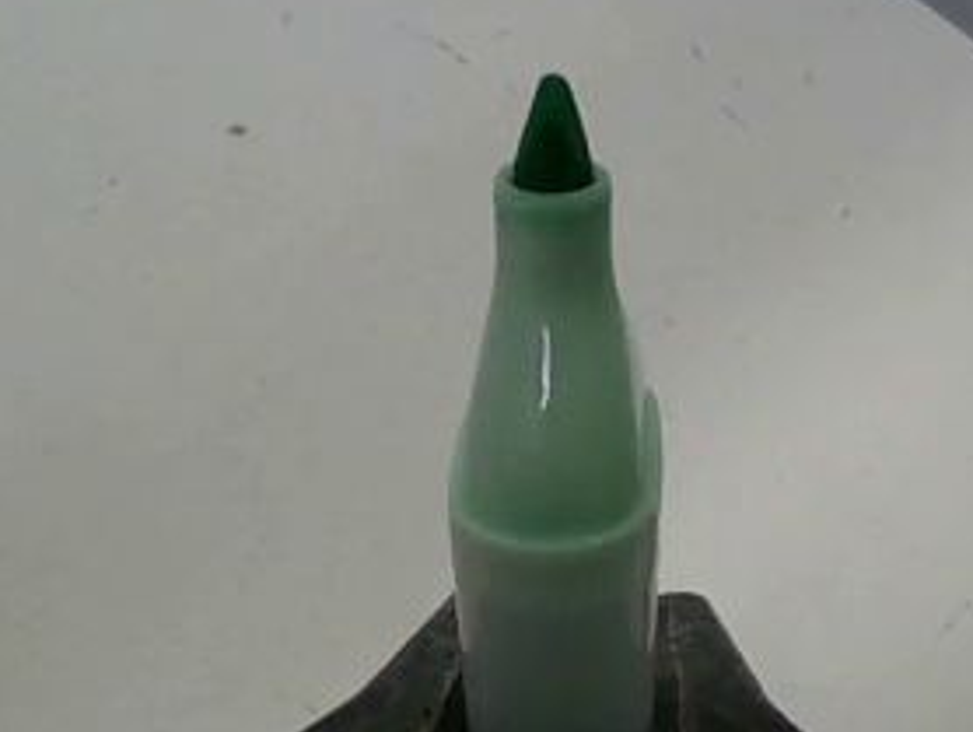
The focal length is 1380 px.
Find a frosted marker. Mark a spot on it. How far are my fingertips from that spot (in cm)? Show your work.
Where the fingertips would meet: at (582, 623), depth ≈ 14.9 cm
Frosted marker: at (554, 492), depth ≈ 8.7 cm
Ahead = object depth − fingertip depth = 8.7 − 14.9 = -6.2 cm
Right of the fingertips ≈ 0.0 cm
Down from the fingertips ≈ -1.5 cm
Total distance = √(ahead² + right² + down²) = √((-6.2)² + 0.0² + (-1.5)²) = 6.4 cm
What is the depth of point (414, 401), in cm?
47.9
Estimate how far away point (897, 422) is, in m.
0.557
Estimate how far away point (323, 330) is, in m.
0.483
